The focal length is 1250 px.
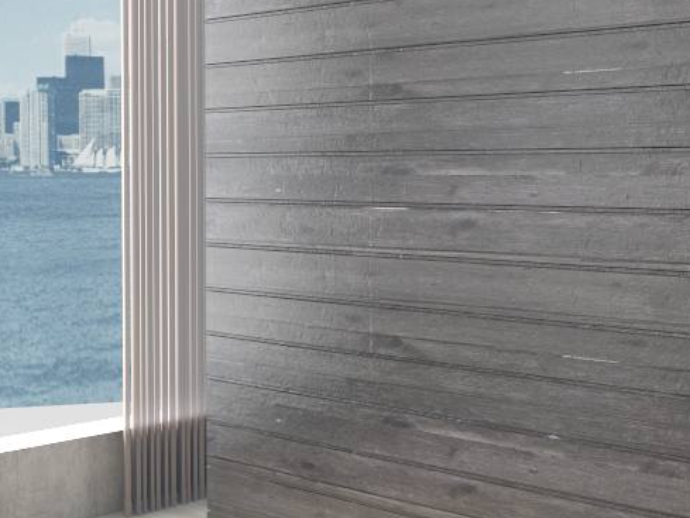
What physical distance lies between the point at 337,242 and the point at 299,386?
16.2 inches

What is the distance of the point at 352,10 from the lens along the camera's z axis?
123 inches

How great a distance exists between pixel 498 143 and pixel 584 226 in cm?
30

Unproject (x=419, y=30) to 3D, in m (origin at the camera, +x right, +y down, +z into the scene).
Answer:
(0.18, -0.55, 2.97)

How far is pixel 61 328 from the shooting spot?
106 feet

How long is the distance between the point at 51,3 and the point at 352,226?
98.5 feet

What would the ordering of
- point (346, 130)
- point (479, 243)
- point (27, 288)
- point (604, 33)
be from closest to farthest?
point (604, 33) < point (479, 243) < point (346, 130) < point (27, 288)

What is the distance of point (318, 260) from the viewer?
3257 mm

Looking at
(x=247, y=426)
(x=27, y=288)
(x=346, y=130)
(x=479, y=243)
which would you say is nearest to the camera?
(x=479, y=243)

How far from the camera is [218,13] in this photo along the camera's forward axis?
11.4 feet

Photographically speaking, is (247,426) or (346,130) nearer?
(346,130)

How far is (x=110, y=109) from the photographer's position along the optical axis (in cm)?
3213

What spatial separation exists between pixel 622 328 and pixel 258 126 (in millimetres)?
1226

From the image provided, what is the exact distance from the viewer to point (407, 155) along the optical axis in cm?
302

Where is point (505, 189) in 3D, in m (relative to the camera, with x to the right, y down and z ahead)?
(0.36, -0.16, 2.82)

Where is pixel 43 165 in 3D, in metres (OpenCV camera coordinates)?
(-7.63, -2.36, 31.79)

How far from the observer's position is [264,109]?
3.38 meters

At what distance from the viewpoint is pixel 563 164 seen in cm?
271

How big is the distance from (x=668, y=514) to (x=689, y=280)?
0.49 m

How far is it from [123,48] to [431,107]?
132cm

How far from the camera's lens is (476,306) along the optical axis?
2.90 meters

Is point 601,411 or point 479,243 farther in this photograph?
point 479,243

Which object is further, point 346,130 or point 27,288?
point 27,288
